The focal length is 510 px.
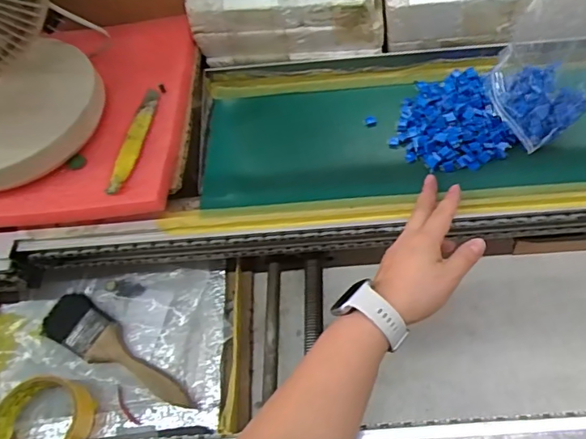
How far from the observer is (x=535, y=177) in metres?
0.487

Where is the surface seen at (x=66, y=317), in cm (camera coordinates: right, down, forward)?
(-23.4, 10.3, 58.1)

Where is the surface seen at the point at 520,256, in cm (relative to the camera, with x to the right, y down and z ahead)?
(26.3, 4.3, 55.4)

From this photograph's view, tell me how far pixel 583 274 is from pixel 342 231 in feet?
0.923

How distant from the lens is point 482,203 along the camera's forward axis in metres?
0.482

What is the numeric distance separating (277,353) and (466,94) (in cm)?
33.8

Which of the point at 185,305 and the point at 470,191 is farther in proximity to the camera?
the point at 185,305

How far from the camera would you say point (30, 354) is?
589mm

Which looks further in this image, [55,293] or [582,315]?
[55,293]

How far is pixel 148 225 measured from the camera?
538mm

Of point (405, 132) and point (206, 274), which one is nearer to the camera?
point (405, 132)

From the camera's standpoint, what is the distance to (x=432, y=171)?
50.1 cm

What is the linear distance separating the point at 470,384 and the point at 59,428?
42.5cm

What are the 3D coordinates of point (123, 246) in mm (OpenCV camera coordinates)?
(-169, 28, 549)

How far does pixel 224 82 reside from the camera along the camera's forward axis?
1.981 feet

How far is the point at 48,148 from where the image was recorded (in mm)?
544

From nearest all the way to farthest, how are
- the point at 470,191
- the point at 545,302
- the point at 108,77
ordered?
the point at 470,191 < the point at 545,302 < the point at 108,77

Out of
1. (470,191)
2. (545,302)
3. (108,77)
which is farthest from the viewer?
(108,77)

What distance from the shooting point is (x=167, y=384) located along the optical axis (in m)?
0.547

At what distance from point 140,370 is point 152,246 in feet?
0.437

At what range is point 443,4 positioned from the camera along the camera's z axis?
0.555 meters

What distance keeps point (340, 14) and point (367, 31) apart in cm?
3.9

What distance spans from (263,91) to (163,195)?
167mm
